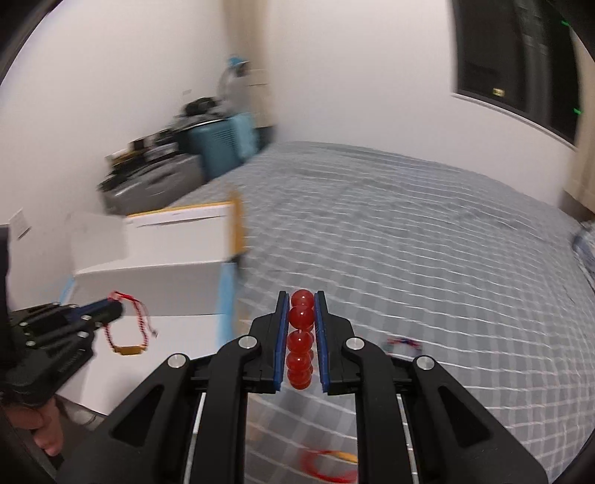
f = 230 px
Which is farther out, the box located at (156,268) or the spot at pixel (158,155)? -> spot at pixel (158,155)
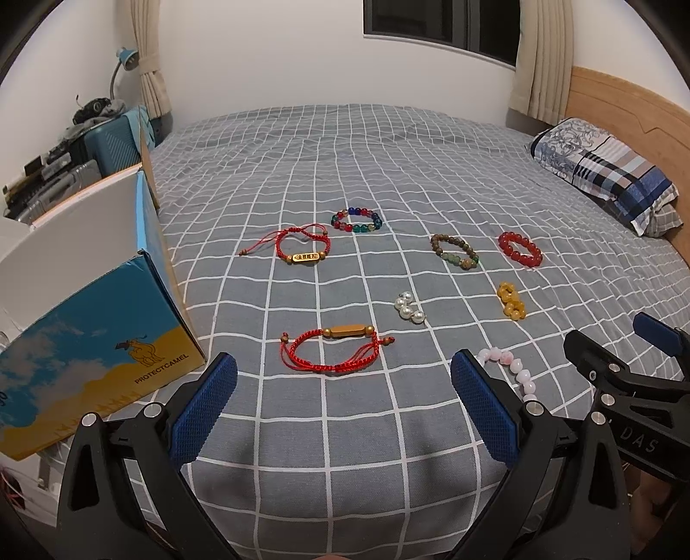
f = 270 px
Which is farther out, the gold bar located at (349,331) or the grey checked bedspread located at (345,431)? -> gold bar
